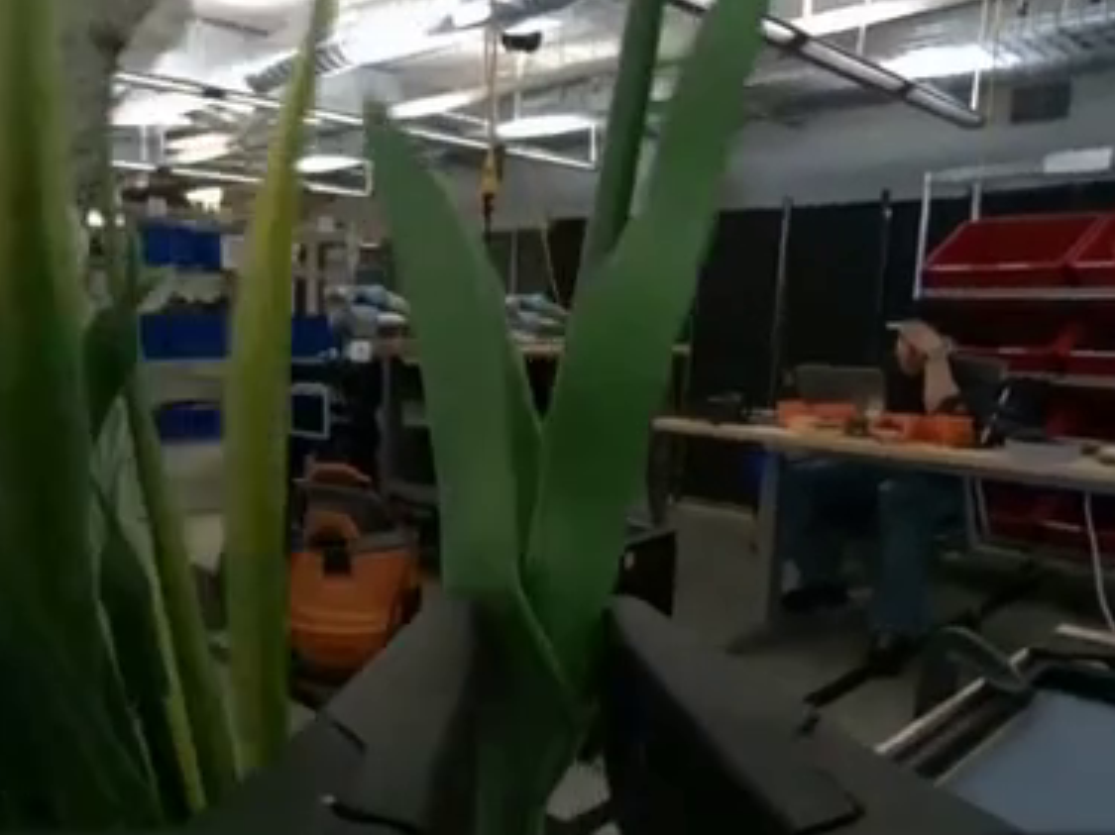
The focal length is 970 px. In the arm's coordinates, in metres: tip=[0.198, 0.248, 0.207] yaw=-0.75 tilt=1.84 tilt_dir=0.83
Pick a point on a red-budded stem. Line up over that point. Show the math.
Red-budded stem: at (533, 572)
Where the gripper would land: (553, 645)
Offset right in the image: about -0.003 m
Offset up in the image: about -0.007 m, ignoring height (the point only appears above the landing spot because of the viewpoint)
Image right, in the arm's axes = (cos(yaw), sin(yaw)) = (cos(-0.75), sin(-0.75)) = (0.732, -0.682)
Image up, in the arm's axes = (-sin(yaw), cos(yaw)) = (0.682, 0.732)
Move = offset right * image right + offset up * image up = -0.003 * (0.732, -0.682) + (-0.007) * (0.682, 0.732) = (-0.007, -0.003) m
Goal = tip + move = (0.198, 0.248) + (-0.007, -0.003) = (0.191, 0.245) m
Length of the move = sqrt((-0.007)^2 + (-0.003)^2) = 0.008 m
Already lined up (within 0.02 m)? 0.008 < 0.02, so yes
